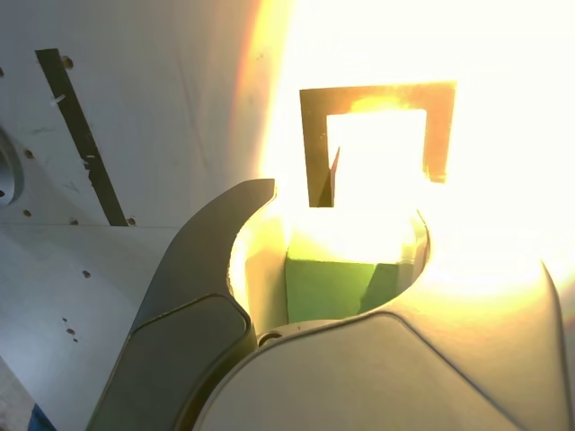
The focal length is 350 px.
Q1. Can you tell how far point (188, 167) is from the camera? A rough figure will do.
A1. 11 in.

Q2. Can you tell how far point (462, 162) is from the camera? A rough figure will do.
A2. 9 in.

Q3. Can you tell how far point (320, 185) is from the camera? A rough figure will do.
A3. 10 in.

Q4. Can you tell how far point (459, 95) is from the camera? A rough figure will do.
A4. 8 in.

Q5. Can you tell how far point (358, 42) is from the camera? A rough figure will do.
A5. 8 in.

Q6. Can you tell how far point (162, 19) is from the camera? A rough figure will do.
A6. 9 in.

